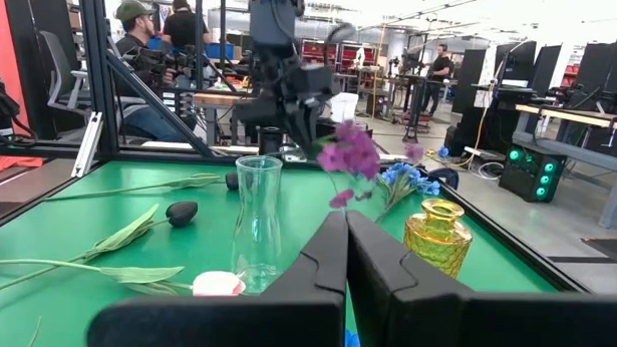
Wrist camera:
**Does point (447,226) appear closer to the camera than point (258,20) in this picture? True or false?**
True

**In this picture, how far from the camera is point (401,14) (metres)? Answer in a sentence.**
Seen from the camera, point (401,14) lies at a depth of 4.67 m.

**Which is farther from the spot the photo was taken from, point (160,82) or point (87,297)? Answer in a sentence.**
Comparing point (87,297) and point (160,82), the more distant object is point (160,82).

